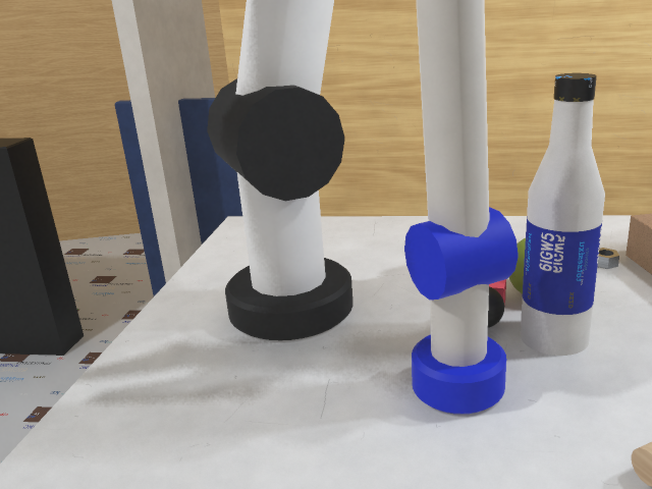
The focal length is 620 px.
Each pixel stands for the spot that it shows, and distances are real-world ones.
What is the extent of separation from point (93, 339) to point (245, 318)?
153.6 centimetres

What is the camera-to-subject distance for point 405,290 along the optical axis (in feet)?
2.149

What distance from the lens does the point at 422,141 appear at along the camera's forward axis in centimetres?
93.3

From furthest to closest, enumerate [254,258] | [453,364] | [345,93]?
[345,93] > [254,258] > [453,364]

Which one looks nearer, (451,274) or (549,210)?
(451,274)

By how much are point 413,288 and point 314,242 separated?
0.136m

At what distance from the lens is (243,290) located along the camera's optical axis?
606 mm

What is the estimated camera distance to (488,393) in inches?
17.91

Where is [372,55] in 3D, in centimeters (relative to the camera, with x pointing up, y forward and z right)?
(27.5, 89.7, 6.7)

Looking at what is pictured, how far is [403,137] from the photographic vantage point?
935mm

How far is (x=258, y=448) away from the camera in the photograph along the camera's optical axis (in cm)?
44.8

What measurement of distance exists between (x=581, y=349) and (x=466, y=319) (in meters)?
0.148

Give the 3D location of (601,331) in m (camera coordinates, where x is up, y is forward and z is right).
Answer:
(-0.080, 0.551, 0.252)

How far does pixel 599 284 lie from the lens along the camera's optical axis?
63.4cm

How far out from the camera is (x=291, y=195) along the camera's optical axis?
1.760 ft

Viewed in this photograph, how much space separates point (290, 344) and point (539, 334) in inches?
8.76
